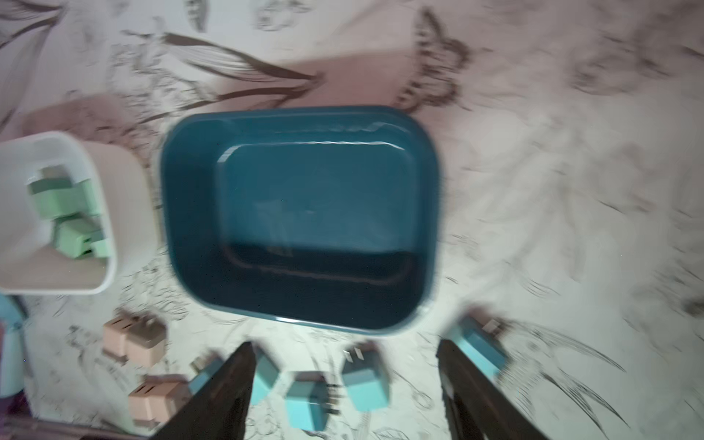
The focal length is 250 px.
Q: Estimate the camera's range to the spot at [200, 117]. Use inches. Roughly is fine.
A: Its depth is about 8 inches.
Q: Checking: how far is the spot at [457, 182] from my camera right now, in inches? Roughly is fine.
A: The camera is 9 inches from the spot at [457, 182].
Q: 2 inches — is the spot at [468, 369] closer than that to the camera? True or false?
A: false
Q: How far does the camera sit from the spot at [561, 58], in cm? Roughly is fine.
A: About 20 centimeters.
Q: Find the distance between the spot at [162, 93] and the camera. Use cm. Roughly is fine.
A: 29 centimeters from the camera.
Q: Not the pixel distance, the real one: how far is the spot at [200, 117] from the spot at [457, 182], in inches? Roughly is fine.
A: I get 9 inches.
